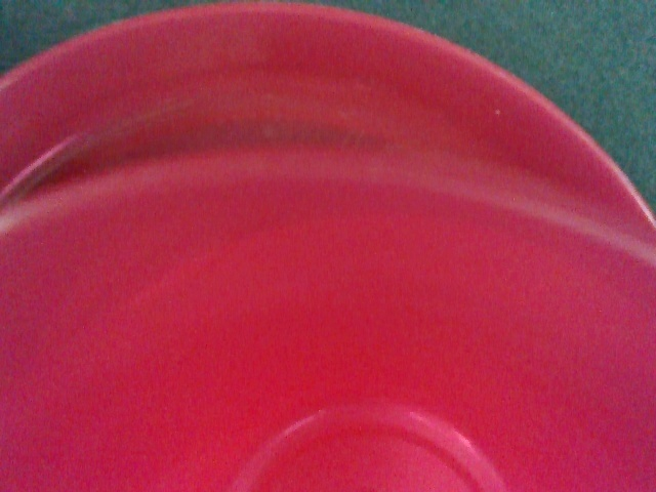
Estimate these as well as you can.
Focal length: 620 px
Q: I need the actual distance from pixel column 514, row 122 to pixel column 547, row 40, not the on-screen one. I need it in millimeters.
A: 27 mm
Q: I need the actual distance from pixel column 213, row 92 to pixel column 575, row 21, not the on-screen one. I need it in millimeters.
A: 84 mm
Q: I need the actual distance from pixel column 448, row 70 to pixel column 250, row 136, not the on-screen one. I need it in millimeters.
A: 46 mm
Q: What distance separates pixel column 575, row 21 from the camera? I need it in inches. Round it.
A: 6 in
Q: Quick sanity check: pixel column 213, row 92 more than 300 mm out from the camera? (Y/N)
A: N
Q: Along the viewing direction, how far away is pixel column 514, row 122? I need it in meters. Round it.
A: 0.13 m
